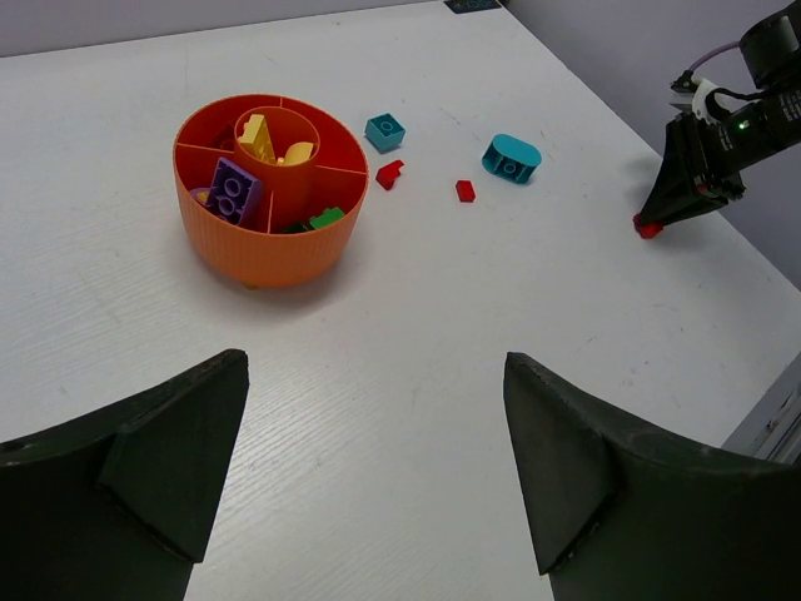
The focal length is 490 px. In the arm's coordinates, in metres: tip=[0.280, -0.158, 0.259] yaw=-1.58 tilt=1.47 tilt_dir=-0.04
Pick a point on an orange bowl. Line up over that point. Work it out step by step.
Orange bowl: pixel (259, 257)
Where the gripper would land: (289, 510)
Gap right in the image ≈ -0.047 m
Gap up in the image ≈ 0.162 m
Image right, in the arm's axes = (cos(yaw), sin(yaw)) = (cos(-1.58), sin(-1.58)) = (-0.009, -1.000)
Image up, in the arm's axes = (-sin(yaw), cos(yaw)) = (1.000, -0.009)
Move = gap right × image right + gap up × image up = -0.047 × (-0.009, -1.000) + 0.162 × (1.000, -0.009) = (0.162, 0.046) m
Target = tip + move = (0.280, -0.158) + (0.162, 0.046) = (0.442, -0.112) m
Distance to move = √(0.162² + 0.046²) = 0.168 m
Lined up before moving (within 0.02 m)? 0.168 ≥ 0.02, so no
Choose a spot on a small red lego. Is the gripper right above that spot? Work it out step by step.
Small red lego: pixel (388, 174)
Where the gripper would land: (289, 510)
Gap right in the image ≈ 0.064 m
Gap up in the image ≈ 0.335 m
Image right, in the arm's axes = (cos(yaw), sin(yaw)) = (cos(-1.58), sin(-1.58)) = (-0.009, -1.000)
Image up, in the arm's axes = (-sin(yaw), cos(yaw)) = (1.000, -0.009)
Move = gap right × image right + gap up × image up = 0.064 × (-0.009, -1.000) + 0.335 × (1.000, -0.009) = (0.334, -0.067) m
Target = tip + move = (0.280, -0.158) + (0.334, -0.067) = (0.614, -0.225) m
Distance to move = √(0.334² + (-0.067)²) = 0.341 m
Lined up (within 0.02 m)? 0.341 ≥ 0.02, so no
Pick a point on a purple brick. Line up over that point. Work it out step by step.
Purple brick: pixel (234, 197)
Where the gripper would land: (289, 510)
Gap right in the image ≈ -0.071 m
Gap up in the image ≈ 0.190 m
Image right, in the arm's axes = (cos(yaw), sin(yaw)) = (cos(-1.58), sin(-1.58)) = (-0.009, -1.000)
Image up, in the arm's axes = (-sin(yaw), cos(yaw)) = (1.000, -0.009)
Move = gap right × image right + gap up × image up = -0.071 × (-0.009, -1.000) + 0.190 × (1.000, -0.009) = (0.191, 0.069) m
Target = tip + move = (0.280, -0.158) + (0.191, 0.069) = (0.471, -0.089) m
Distance to move = √(0.191² + 0.069²) = 0.203 m
Lined up before moving (within 0.02 m)? 0.203 ≥ 0.02, so no
